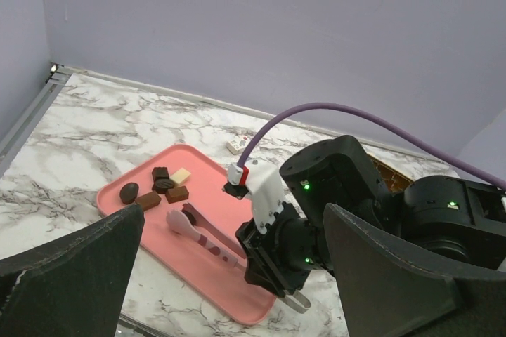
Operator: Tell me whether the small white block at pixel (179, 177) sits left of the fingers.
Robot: Yes.
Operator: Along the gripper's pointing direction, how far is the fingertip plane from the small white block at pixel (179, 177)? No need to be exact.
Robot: About 25 centimetres.
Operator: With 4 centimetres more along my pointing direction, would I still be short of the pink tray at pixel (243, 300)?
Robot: Yes.
